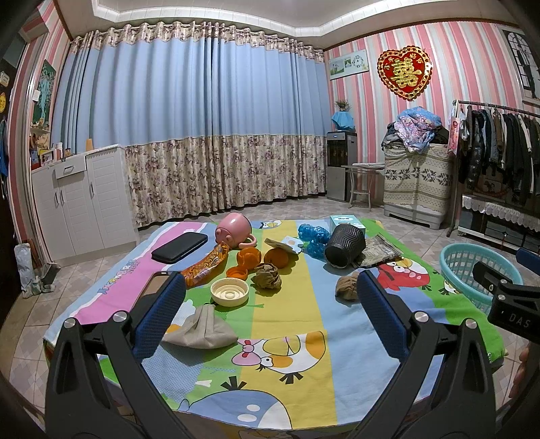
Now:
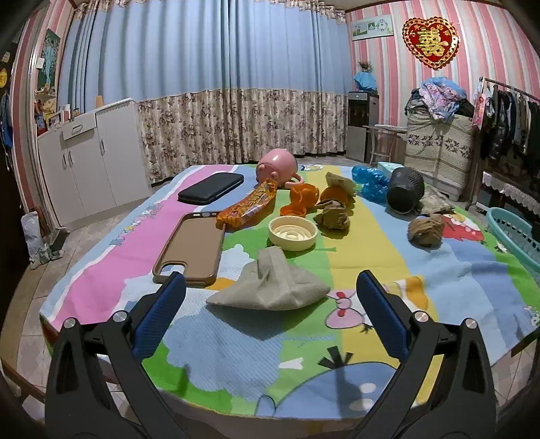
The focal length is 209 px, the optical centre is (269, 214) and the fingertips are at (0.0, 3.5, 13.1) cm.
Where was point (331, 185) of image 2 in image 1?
[274, 247]
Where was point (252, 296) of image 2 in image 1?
[181, 337]
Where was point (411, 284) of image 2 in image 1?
[312, 338]
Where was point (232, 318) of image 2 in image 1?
[173, 351]
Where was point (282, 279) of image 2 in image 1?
[202, 329]
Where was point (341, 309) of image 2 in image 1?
[245, 352]
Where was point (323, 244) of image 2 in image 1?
[254, 301]
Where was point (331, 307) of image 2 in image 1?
[238, 350]
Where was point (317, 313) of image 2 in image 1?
[227, 353]
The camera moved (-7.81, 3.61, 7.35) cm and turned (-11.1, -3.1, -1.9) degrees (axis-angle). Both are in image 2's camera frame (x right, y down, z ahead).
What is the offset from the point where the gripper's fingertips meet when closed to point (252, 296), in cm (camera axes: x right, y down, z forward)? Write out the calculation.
Match in image 1: (181, 337)
Lens distortion: too large to triangulate
Depth: about 13.9 cm
Right of the camera: about -1.2 cm
Down from the camera: about 5.7 cm
Offset = (right, down, depth) - fingertips = (-1.2, 5.7, 13.9) - (0.0, 3.5, 13.1) = (-1.2, 2.2, 0.8) cm
Between the fingers? no
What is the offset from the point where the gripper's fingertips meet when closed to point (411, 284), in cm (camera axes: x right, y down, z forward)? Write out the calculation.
Match in image 1: (312, 338)
Lens distortion: too large to triangulate
Depth: about 15.9 cm
Right of the camera: about 13.7 cm
Down from the camera: about 6.8 cm
Offset = (right, down, depth) - fingertips = (13.7, 6.8, 15.9) - (0.0, 3.5, 13.1) = (13.7, 3.3, 2.8) cm
Between the fingers? no
